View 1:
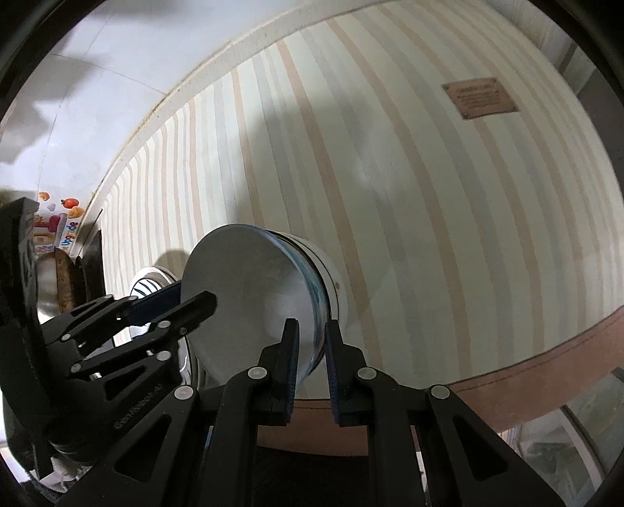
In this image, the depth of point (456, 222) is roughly 171 mm.
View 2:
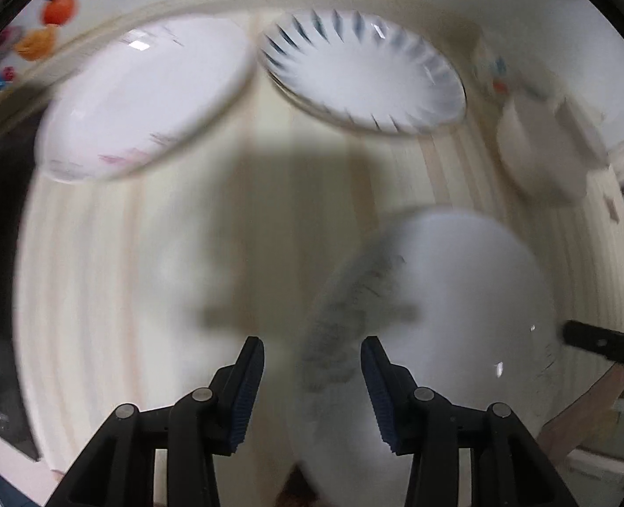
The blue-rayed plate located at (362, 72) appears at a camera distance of 231 mm.
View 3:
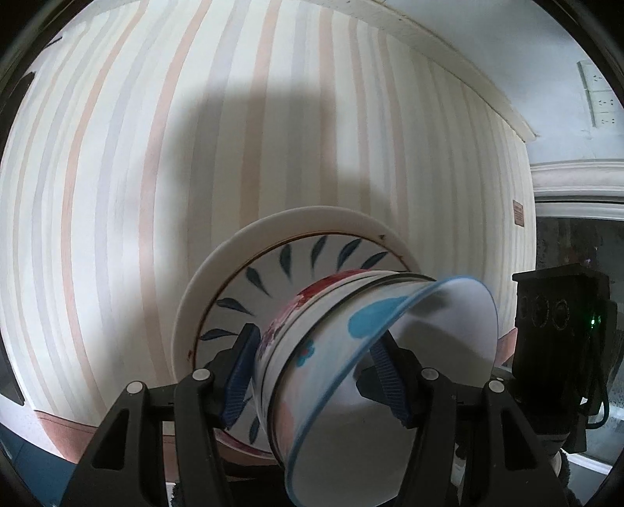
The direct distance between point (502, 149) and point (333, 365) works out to 511 mm.
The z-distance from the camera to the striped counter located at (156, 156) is 129 mm.
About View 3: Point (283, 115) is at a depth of 162 mm.
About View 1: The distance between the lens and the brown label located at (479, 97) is 146 mm.
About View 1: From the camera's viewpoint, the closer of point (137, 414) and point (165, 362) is point (137, 414).
